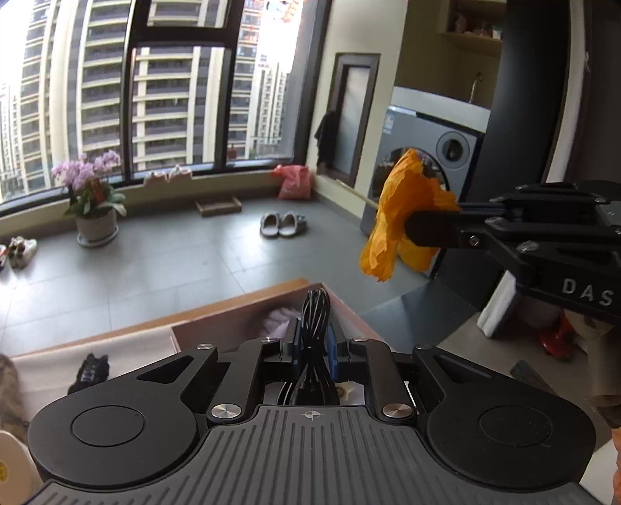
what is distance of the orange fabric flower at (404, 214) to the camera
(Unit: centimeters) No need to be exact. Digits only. 15
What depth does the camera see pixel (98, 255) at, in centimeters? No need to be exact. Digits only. 126
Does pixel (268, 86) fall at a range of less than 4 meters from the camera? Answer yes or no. yes
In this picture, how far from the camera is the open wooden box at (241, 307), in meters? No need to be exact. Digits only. 0.30
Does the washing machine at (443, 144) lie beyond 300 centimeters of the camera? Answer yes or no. no
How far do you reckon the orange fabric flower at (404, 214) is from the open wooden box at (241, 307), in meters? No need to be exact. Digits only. 0.21
